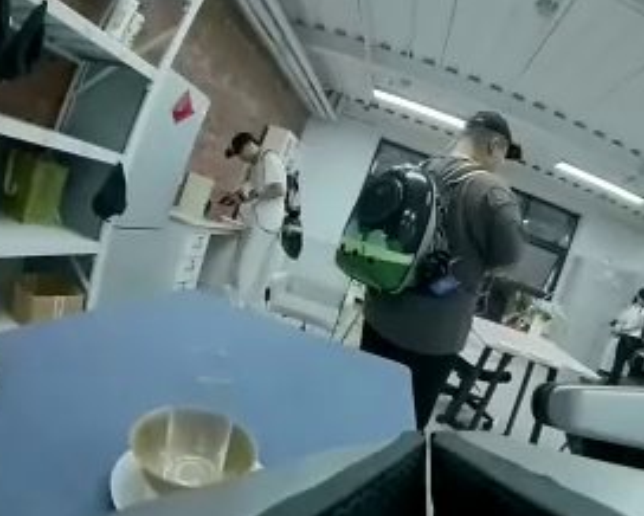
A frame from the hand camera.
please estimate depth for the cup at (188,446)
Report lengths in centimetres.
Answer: 35.5 centimetres
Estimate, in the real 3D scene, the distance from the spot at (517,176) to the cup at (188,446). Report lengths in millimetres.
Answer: 4833 millimetres
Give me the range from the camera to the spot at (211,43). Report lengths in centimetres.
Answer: 274.1 centimetres
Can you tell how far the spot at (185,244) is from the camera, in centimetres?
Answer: 258.2 centimetres
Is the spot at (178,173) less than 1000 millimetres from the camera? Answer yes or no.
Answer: no
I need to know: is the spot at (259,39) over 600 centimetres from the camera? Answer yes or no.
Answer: no
